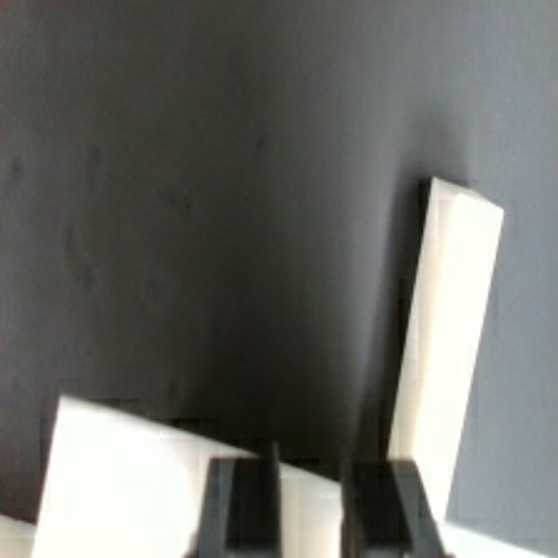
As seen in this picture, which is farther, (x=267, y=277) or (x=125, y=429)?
(x=267, y=277)

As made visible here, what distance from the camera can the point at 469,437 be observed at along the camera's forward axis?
220 millimetres

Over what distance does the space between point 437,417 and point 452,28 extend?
0.103 m

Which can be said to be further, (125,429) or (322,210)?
(322,210)

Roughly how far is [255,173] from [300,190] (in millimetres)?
23

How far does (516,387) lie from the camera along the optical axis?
0.216m

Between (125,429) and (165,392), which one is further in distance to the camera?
(165,392)

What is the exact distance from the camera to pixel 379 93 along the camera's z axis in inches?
7.51

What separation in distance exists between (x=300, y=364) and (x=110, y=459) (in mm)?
96

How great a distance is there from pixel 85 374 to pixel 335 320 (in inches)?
5.27

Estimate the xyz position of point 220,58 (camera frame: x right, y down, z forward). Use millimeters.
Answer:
(-30, -58, 187)

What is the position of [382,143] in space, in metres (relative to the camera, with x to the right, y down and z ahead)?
(0.049, -0.037, 0.194)

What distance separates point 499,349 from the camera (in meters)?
0.212

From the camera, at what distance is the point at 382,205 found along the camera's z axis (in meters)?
0.199

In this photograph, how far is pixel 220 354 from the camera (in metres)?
0.210

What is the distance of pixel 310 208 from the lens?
19.9 centimetres

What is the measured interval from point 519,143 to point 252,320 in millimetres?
143

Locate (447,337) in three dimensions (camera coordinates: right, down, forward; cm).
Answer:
(7.4, 1.6, 17.9)

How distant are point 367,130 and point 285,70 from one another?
0.142 ft

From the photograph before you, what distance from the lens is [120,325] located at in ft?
0.679

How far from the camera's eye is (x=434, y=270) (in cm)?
18.7
